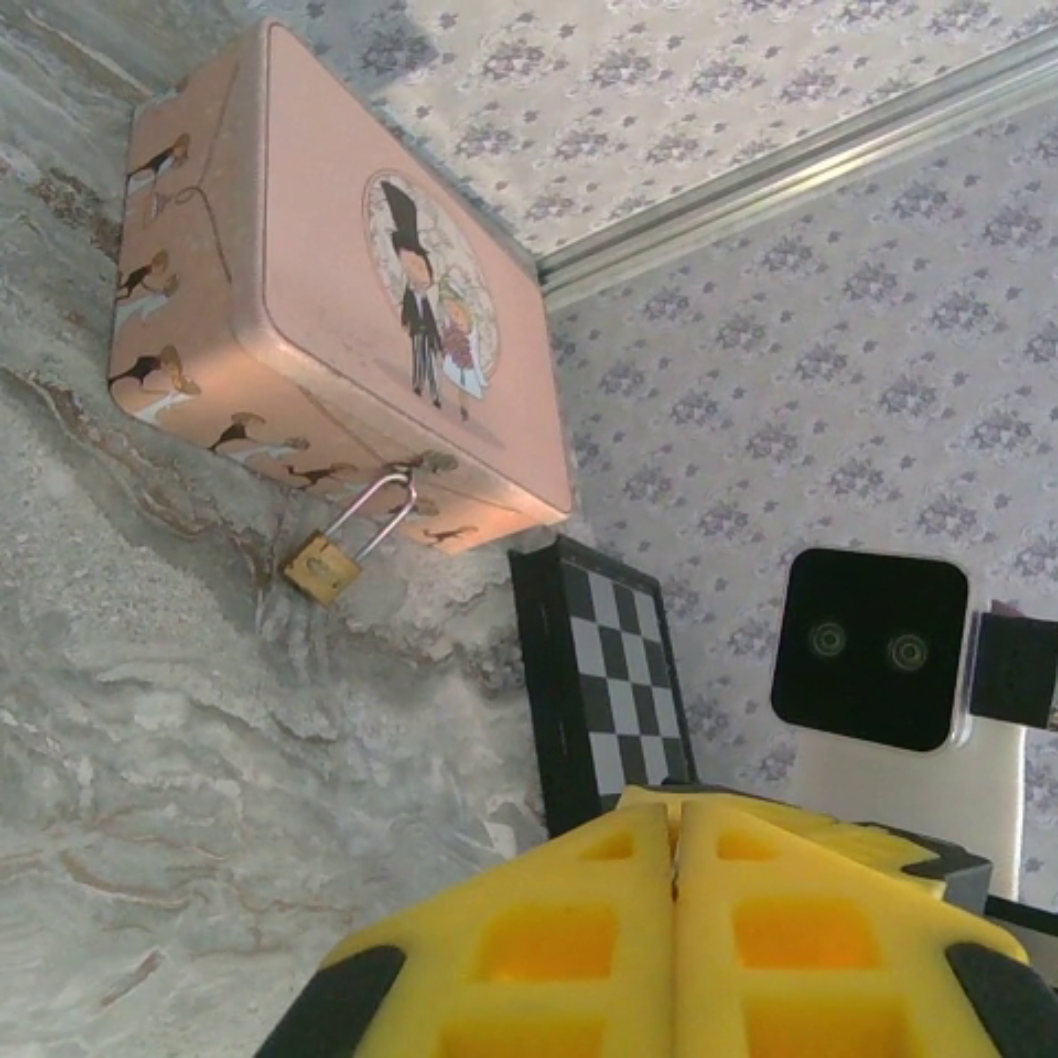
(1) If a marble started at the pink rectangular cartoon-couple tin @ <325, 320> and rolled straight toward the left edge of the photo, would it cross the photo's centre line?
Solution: no
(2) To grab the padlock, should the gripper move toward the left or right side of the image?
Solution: left
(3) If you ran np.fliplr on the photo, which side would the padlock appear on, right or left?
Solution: right
